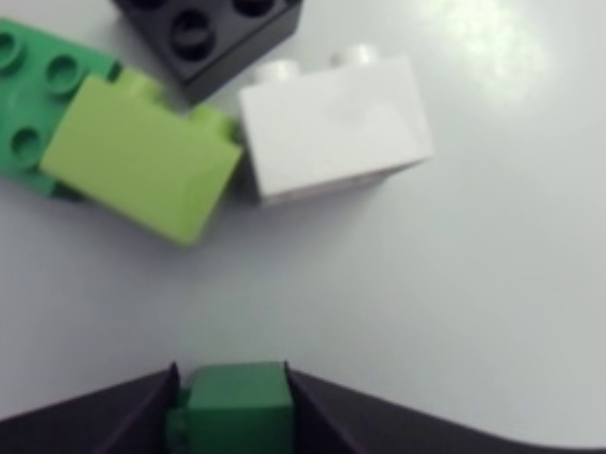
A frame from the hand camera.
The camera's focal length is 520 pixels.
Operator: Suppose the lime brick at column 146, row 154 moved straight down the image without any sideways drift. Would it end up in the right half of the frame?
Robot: no
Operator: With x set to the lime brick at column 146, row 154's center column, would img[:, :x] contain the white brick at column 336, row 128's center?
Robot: no
